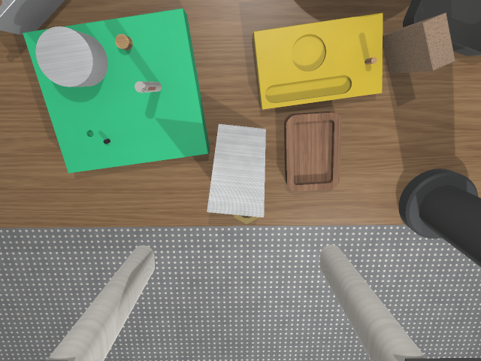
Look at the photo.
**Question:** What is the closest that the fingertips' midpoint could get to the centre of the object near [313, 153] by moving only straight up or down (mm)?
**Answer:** 90 mm.

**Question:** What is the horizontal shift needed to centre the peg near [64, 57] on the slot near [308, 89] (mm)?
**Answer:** 239 mm.

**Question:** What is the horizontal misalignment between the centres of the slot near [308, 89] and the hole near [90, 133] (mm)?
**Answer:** 246 mm.

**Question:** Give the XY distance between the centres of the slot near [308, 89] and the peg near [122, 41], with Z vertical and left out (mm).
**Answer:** 196 mm.

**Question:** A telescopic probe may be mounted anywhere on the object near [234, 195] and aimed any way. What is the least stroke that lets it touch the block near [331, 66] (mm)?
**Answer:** 23 mm.

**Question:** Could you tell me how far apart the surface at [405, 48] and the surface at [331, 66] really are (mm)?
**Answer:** 71 mm.

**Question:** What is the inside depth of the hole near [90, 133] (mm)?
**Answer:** 4 mm.

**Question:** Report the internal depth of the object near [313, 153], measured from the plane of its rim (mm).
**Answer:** 8 mm.

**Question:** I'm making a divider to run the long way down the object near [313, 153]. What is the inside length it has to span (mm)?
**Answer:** 76 mm.

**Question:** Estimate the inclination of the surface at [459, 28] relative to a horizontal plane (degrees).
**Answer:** 0°.

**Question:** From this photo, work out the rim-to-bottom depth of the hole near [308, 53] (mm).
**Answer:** 4 mm.

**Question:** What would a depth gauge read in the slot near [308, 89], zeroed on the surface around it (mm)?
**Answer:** 6 mm.

